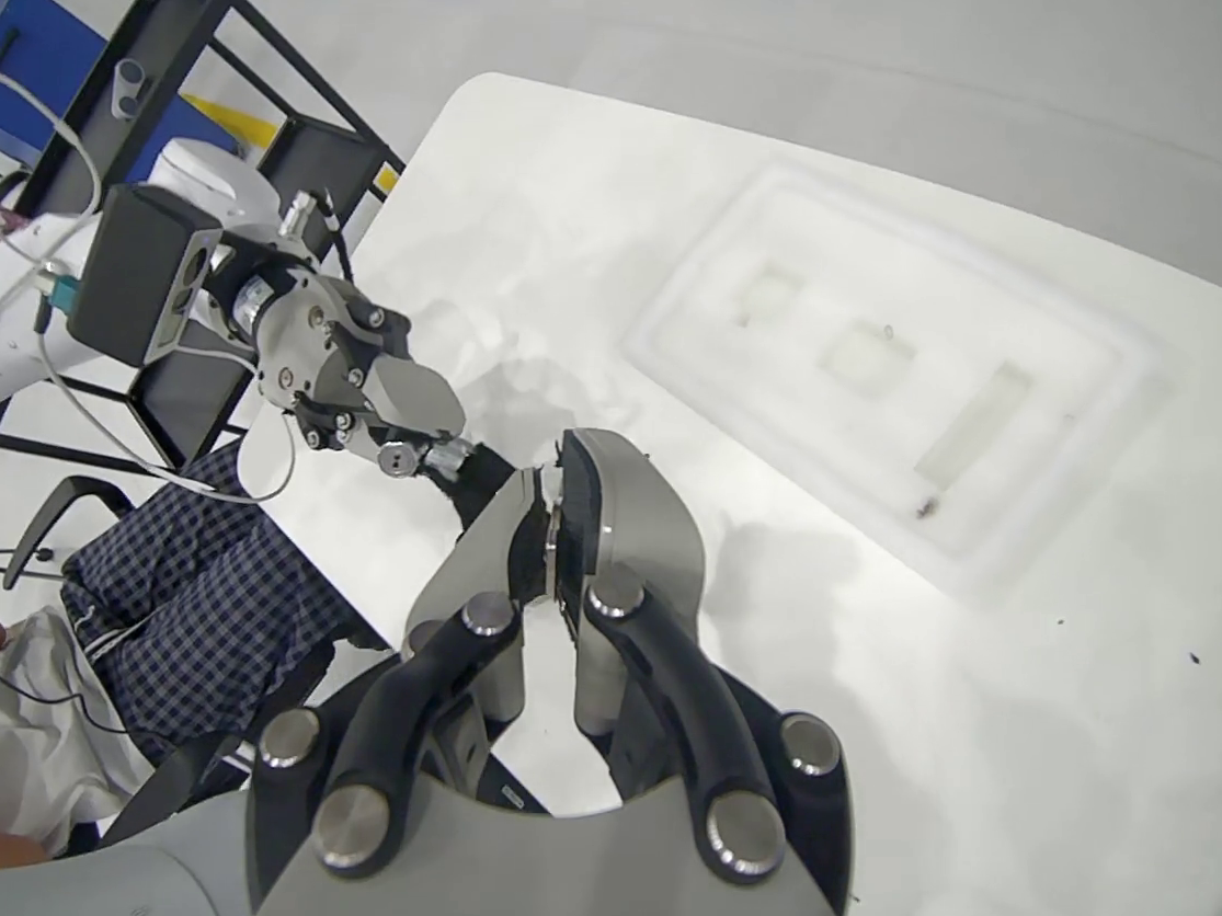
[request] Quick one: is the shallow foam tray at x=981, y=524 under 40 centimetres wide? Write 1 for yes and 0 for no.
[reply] 1
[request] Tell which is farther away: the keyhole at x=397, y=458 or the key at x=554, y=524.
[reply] the keyhole
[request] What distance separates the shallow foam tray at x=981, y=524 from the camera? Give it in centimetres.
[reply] around 33.4 centimetres
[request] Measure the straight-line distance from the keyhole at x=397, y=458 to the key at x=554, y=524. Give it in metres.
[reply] around 0.173 metres
